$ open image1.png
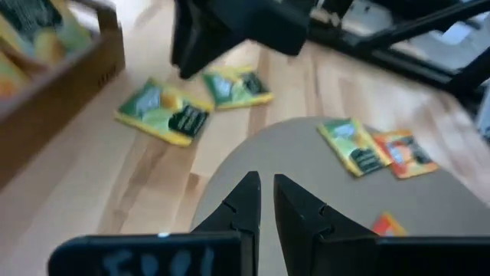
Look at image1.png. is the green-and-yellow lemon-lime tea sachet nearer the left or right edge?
left

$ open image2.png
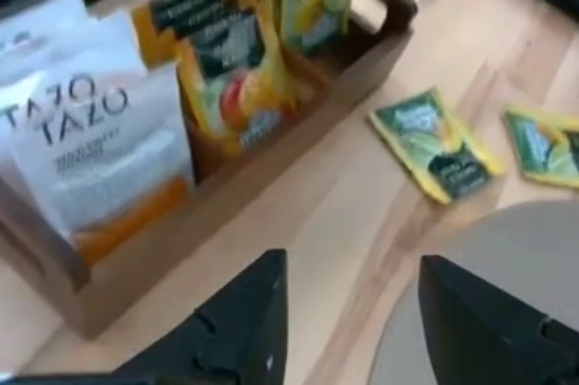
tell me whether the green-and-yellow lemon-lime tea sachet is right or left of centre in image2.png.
right

